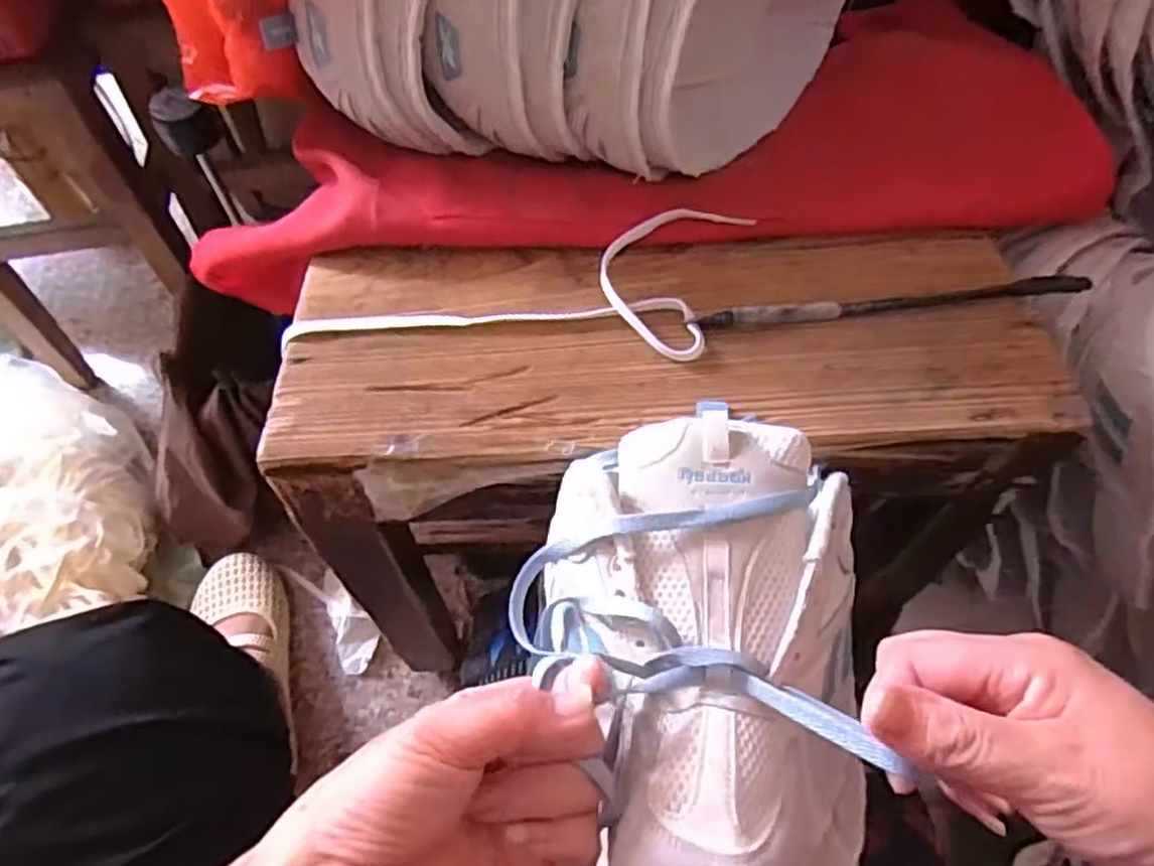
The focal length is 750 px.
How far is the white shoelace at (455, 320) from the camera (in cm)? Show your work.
Opposite edges: (286, 329), (705, 341)
Actual span across the view ≈ 23.4 cm
Span in the image = √((705 - 286)² + (341 - 329)²) = 419 px
Depth = focal length · actual span / span in the image = 750 · 23.4 / 419 = 41.9 cm
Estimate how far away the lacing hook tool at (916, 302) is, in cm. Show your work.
Opposite edges: (696, 322), (1091, 282)
Actual span across the view ≈ 22.4 cm
Span in the image = √((1091 - 696)² + (322 - 282)²) = 397 px
Depth = focal length · actual span / span in the image = 750 · 22.4 / 397 = 42.3 cm
